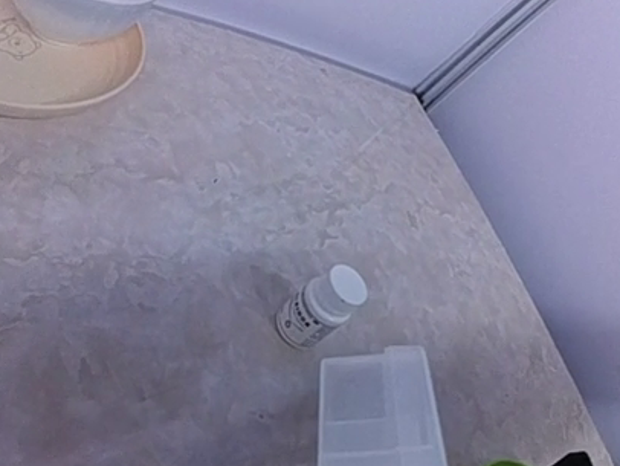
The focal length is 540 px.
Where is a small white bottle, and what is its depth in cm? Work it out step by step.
Pixel: (324, 304)
Edges: (281, 336), (360, 277)
Size in pixels = sqrt((360 - 281)^2 + (336 - 277)^2) = 99 px
Actual size ≈ 6.5 cm
Distance = focal length * actual size / size in pixels = 540 * 6.5 / 99 = 35.5 cm
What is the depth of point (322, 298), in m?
0.32
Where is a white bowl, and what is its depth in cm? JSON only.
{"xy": [75, 2], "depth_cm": 26.8}
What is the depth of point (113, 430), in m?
0.24
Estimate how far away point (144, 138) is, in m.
0.35
